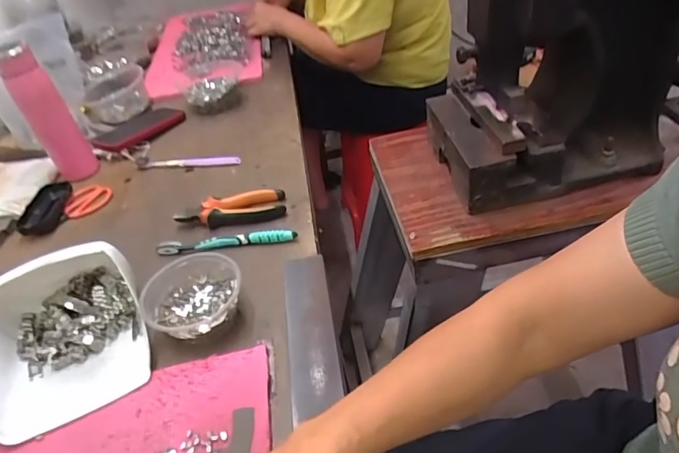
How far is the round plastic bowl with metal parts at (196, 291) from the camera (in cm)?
53.0
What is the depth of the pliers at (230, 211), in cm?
67.1
